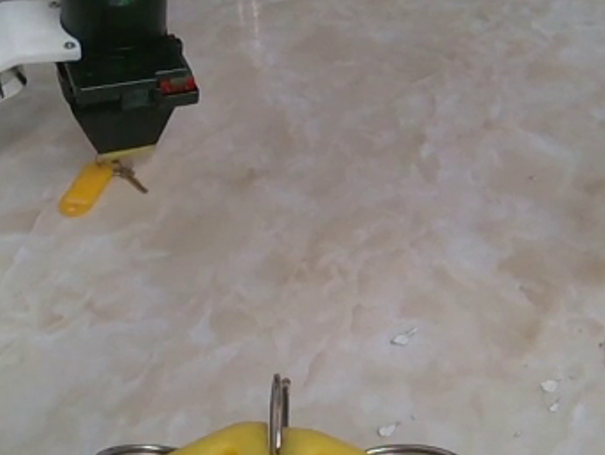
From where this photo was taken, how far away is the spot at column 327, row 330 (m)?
0.363 m
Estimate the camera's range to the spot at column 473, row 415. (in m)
0.328 m
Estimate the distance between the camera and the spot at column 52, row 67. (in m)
0.546 m
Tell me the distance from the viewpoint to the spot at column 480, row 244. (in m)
0.402 m
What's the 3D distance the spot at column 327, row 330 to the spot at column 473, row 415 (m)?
0.082 m
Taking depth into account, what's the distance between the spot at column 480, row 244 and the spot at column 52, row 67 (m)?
0.363 m
